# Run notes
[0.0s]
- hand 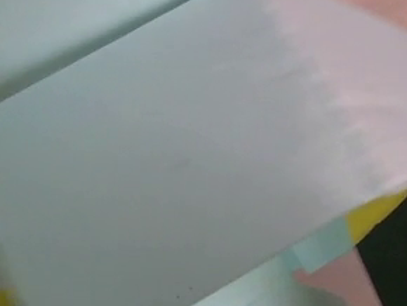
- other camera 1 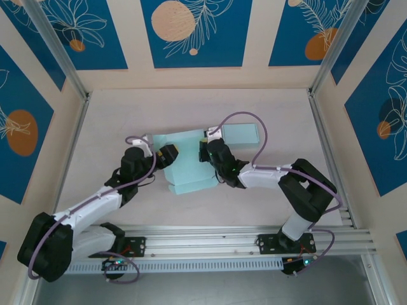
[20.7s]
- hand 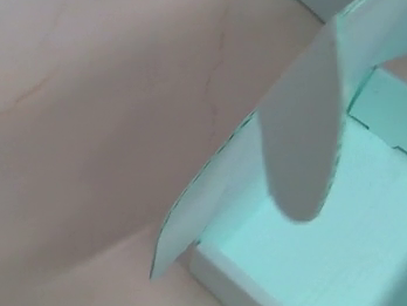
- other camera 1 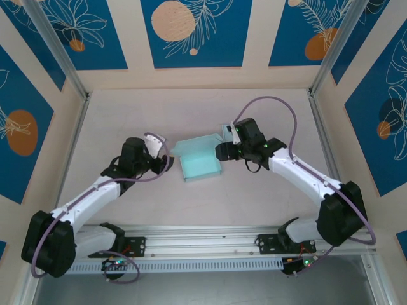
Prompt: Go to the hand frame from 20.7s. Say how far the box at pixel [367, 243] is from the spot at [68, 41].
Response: approx 225 mm

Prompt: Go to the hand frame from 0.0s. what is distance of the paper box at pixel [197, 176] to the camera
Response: Its depth is about 77 mm.

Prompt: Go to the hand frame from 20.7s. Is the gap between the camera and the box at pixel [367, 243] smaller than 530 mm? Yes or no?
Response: Yes

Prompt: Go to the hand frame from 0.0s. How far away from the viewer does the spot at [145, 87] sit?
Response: I'd estimate 81 mm.

